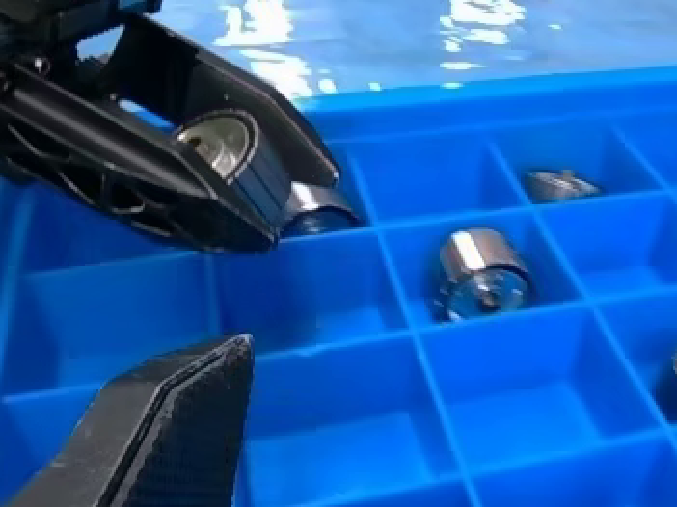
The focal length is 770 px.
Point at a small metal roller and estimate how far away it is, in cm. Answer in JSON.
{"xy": [485, 276], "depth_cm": 23.5}
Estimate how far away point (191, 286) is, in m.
0.232
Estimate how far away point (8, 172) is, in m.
0.208
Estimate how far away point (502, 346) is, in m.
0.226
